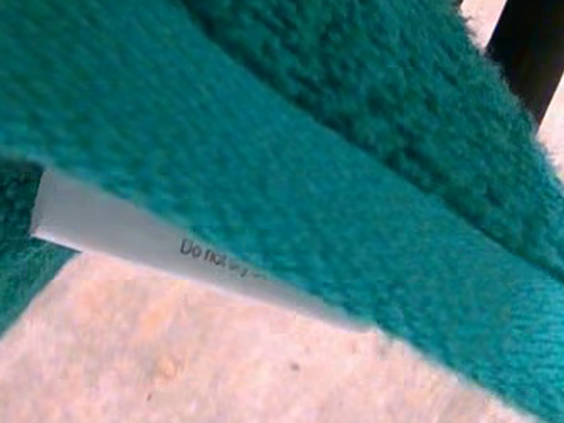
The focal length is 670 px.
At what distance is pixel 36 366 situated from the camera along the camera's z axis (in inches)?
30.92

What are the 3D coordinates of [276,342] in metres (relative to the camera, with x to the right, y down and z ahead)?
(-0.005, 0.134, 0.703)

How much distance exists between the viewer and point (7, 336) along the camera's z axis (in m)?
0.822

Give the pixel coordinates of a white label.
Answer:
(179, 248)

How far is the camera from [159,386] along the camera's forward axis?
72.1 cm

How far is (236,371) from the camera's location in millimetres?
701

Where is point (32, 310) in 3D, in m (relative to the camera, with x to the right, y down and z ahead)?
(-0.305, 0.120, 0.831)

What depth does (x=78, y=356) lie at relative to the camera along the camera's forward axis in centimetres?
77.5

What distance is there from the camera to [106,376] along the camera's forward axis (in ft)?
2.451

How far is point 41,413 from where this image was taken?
2.461 feet

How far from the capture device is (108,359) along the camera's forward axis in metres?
0.758
